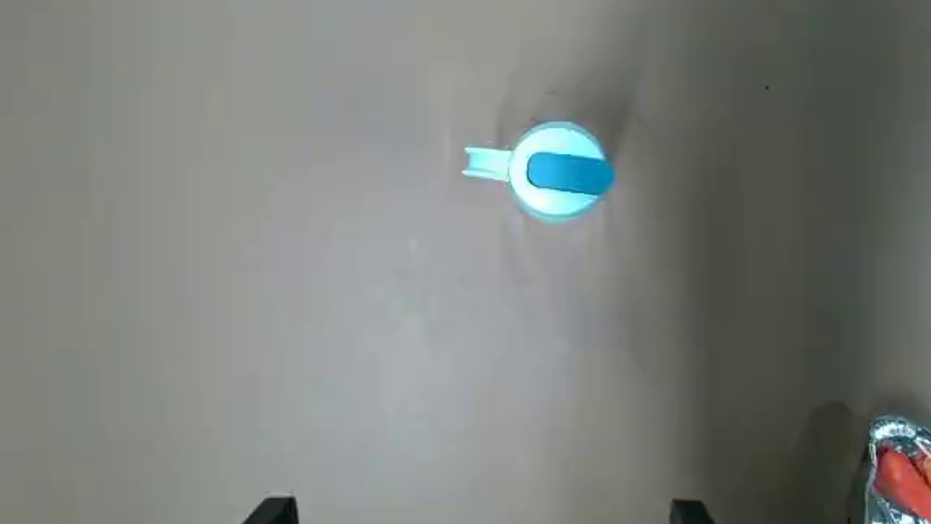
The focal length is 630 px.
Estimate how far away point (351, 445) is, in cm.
63.6
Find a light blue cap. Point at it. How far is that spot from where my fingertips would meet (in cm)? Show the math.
Where the fingertips would meet: at (488, 510), depth ≈ 15.6 cm
Light blue cap: at (557, 171), depth ≈ 38.8 cm
Forward = object depth − fingertip depth = 38.8 − 15.6 = 23.2 cm
Right of the fingertips ≈ 3.0 cm
Down from the fingertips ≈ -13.4 cm
Straight-line distance = √(forward² + right² + down²) = √(23.2² + 3.0² + (-13.4)²) = 27.0 cm
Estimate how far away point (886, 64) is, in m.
0.552
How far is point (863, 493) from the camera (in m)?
0.605
